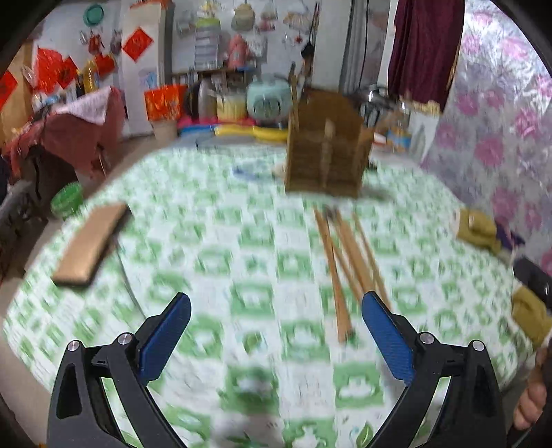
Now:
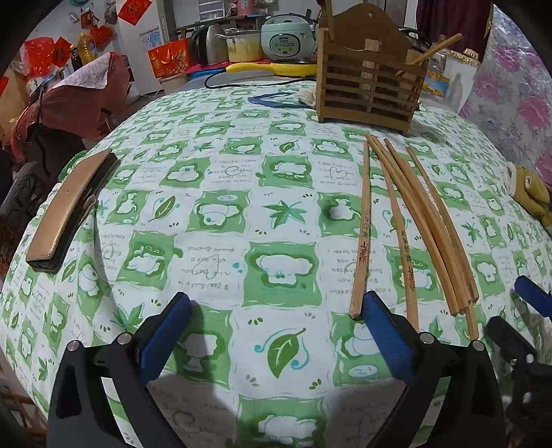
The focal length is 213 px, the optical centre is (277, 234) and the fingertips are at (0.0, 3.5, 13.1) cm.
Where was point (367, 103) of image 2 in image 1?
[324, 178]
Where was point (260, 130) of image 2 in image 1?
[241, 202]
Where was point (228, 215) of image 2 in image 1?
[220, 265]
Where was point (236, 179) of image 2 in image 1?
[224, 240]
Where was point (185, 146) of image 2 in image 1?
[185, 210]
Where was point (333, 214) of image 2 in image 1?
[286, 266]
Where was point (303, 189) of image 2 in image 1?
[267, 250]
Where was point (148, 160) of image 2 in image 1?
[157, 217]
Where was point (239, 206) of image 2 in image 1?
[227, 260]
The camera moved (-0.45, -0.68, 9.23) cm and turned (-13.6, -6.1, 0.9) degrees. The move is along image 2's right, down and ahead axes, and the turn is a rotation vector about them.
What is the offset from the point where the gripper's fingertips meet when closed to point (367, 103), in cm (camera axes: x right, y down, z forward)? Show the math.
Match in image 1: (324, 178)
Lens distortion: too large to triangulate
Depth ≈ 22.6 cm
Right of the camera ≈ 12.2 cm
Down from the camera ≈ -17.6 cm
From the fingertips = (right, down, depth) - fingertips = (12.2, -17.6, 22.6) - (0.0, 3.5, 13.1) = (12.2, -21.1, 9.5) cm
Between the fingers? no
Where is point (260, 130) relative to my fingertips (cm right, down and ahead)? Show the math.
Match in image 1: (241, 202)
Lens distortion: too large to triangulate
Depth ≈ 23.2 cm
Right of the camera ≈ -1.9 cm
Down from the camera ≈ -12.5 cm
From the fingertips = (right, down, depth) - fingertips = (-1.9, -12.5, 23.2) - (0.0, 3.5, 13.1) = (-1.9, -16.0, 10.1) cm
Between the fingers? no
